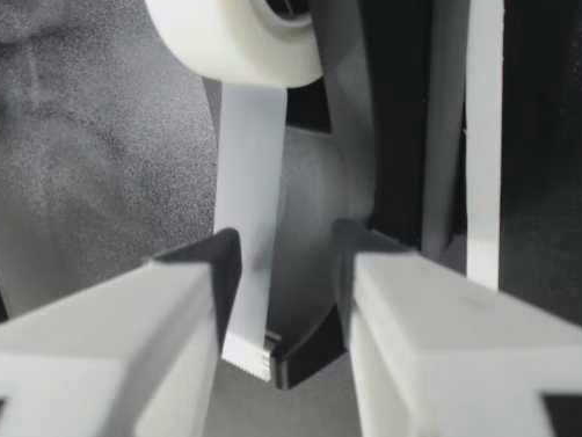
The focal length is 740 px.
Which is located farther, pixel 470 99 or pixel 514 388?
pixel 470 99

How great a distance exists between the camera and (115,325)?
75 mm

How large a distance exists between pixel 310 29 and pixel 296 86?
12mm

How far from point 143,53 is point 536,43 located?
141 millimetres

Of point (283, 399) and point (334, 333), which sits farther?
point (283, 399)

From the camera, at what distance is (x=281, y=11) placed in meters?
0.15

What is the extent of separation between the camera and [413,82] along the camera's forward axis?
0.511ft

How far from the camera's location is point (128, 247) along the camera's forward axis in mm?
321

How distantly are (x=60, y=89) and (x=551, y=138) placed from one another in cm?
20.5

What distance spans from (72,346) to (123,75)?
0.21 meters

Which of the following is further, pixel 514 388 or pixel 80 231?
pixel 80 231

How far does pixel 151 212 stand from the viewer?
296mm

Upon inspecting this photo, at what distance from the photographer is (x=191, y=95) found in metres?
0.25

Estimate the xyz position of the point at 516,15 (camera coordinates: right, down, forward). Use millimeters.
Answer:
(49, -44, 164)

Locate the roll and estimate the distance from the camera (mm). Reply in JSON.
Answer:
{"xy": [228, 11], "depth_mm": 133}

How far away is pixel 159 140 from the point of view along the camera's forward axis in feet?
0.89

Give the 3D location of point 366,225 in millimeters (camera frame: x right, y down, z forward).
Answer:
(16, 2, 162)

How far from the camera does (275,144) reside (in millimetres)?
157
